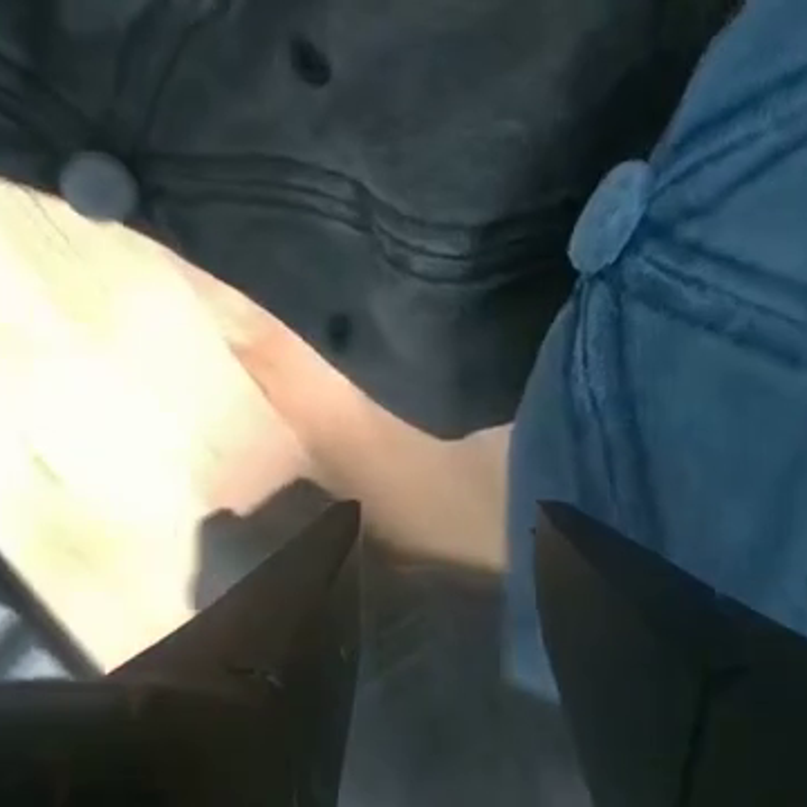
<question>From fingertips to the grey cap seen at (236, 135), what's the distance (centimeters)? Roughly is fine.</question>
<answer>11 centimeters</answer>
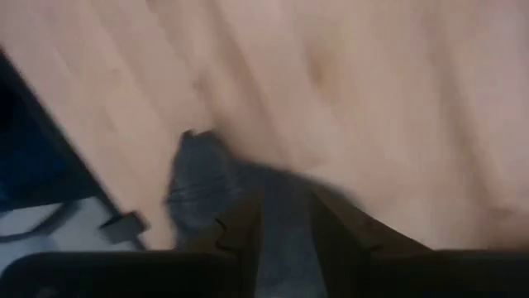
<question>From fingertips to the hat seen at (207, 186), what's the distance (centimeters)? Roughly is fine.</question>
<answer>12 centimeters</answer>
